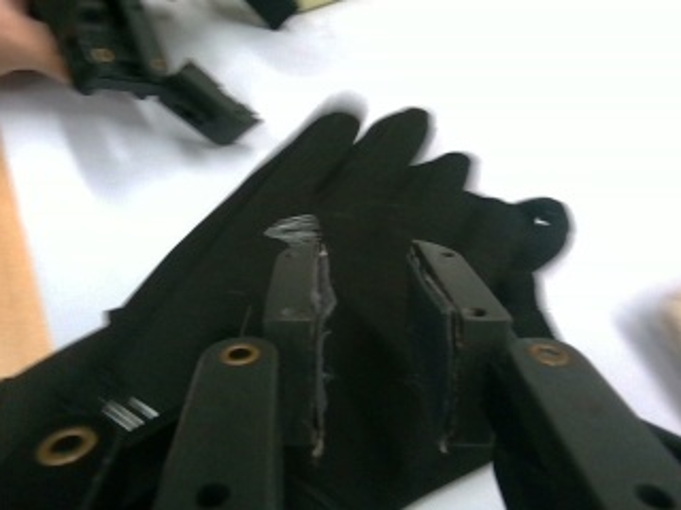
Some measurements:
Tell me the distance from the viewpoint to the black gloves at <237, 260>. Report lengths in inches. Around 7.2 in.
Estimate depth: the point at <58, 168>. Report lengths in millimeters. Around 206 mm.
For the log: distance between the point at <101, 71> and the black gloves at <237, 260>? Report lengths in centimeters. Around 8.5 cm.
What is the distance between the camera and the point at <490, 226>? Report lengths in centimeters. Around 19.7 cm.
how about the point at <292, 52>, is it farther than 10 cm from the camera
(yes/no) Yes.
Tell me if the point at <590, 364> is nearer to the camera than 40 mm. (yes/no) No.
